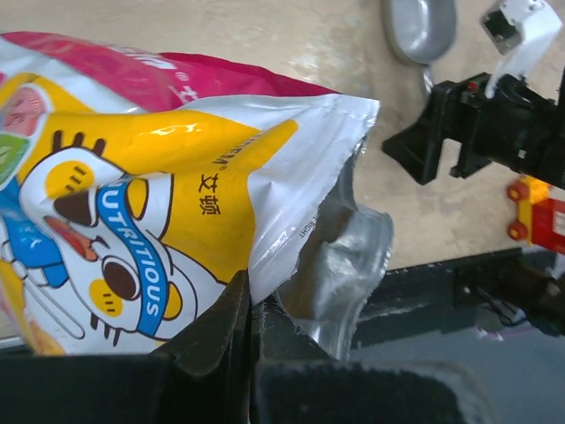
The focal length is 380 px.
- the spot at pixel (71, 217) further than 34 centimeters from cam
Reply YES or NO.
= NO
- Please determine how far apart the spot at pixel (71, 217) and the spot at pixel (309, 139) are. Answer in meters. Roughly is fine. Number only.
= 0.11
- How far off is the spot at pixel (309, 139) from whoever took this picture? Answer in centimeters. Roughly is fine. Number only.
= 14
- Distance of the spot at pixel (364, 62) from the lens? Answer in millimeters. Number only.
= 433
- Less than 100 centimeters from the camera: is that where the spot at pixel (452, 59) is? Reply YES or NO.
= YES
